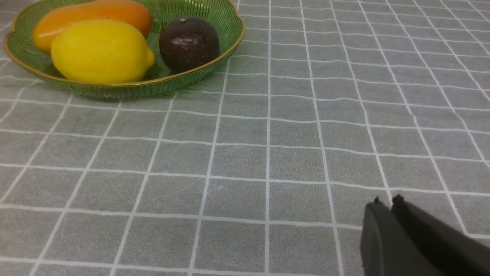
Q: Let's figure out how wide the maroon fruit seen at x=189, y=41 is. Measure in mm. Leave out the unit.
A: 63
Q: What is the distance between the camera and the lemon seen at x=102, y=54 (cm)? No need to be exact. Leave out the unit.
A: 32
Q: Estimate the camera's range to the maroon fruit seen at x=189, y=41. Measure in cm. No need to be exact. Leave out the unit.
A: 35
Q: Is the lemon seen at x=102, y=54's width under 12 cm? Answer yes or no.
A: Yes.
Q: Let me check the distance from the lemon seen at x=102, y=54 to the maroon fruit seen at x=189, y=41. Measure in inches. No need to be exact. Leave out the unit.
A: 3
